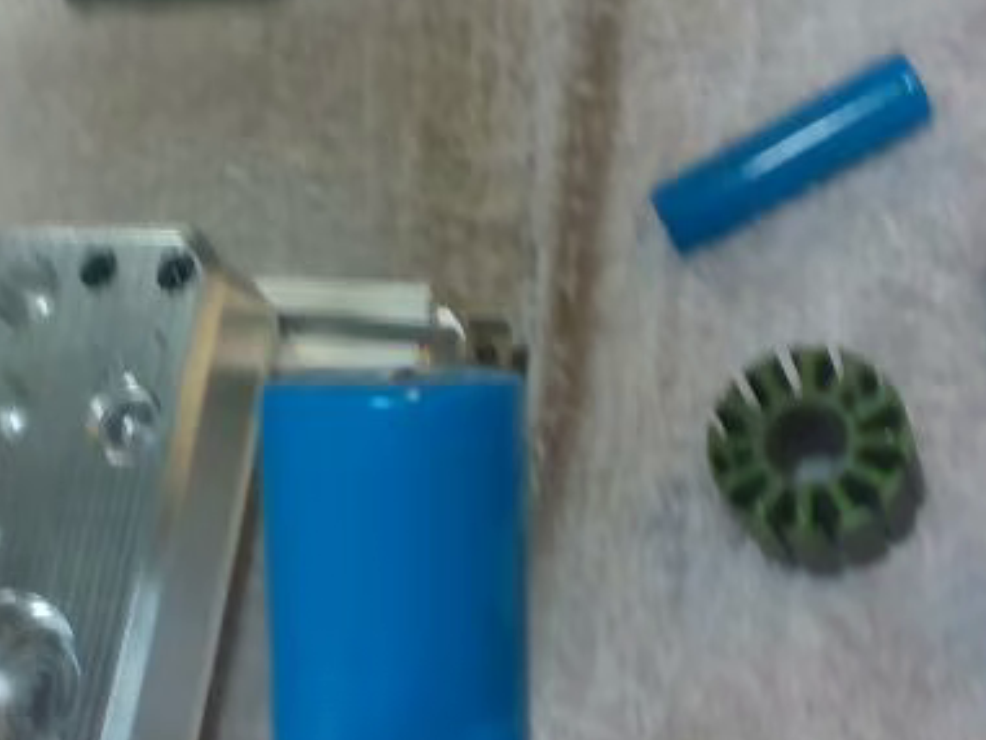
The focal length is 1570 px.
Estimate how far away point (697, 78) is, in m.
0.402
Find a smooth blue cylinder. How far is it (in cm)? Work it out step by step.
Pixel: (878, 104)
Opposite edges: (775, 122), (810, 185)
Size in the image = √((810 − 775)² + (185 − 122)²) = 72 px
Physical size ≈ 1.7 cm
Depth = focal length × physical size ÷ size in the image = 1570 × 1.7 ÷ 72 = 37.1 cm
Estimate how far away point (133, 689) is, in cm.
35.6
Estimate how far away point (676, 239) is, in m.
0.380
